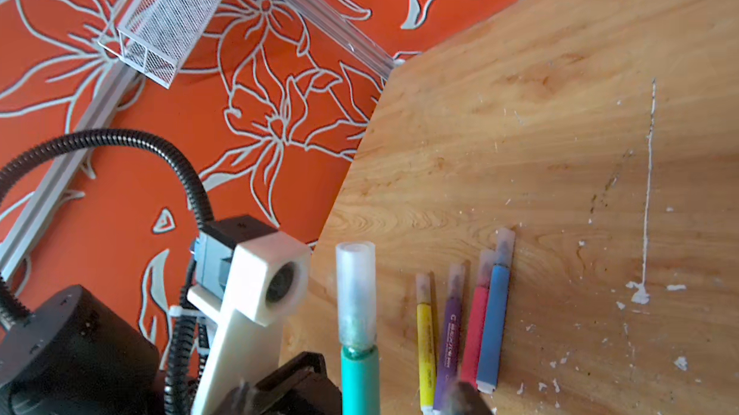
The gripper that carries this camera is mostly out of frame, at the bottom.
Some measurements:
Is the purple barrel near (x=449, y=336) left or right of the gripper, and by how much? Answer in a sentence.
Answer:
The sideways correction needed to align the end effector with the purple barrel near (x=449, y=336) is 9.5cm right.
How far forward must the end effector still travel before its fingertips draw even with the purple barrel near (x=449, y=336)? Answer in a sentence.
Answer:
Looking down the gripper's axis, the fingertips are behind the purple barrel near (x=449, y=336) by 20.8cm.
